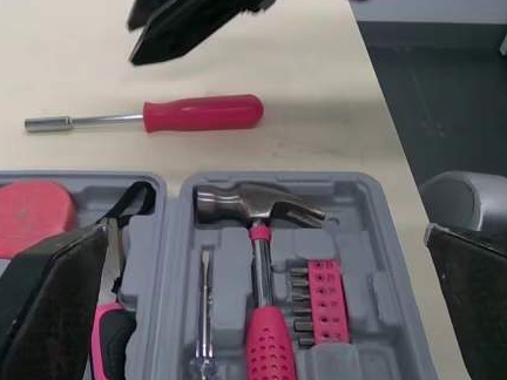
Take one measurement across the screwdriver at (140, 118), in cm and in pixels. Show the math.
Physical size: about 17.3 cm
Edges: (25, 126), (262, 110)
Size in the image = sqrt((262 - 25)^2 + (126 - 110)^2) = 238 px
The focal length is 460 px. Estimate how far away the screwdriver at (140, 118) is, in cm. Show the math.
Depth = focal length * physical size / size in the image = 460 * 17.3 / 238 = 33.4 cm
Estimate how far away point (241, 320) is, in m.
0.218
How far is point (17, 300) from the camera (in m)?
0.064
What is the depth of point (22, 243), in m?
0.244
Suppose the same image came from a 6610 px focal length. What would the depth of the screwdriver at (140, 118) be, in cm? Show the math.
Depth = focal length * physical size / size in the image = 6610 * 17.3 / 238 = 480.5 cm
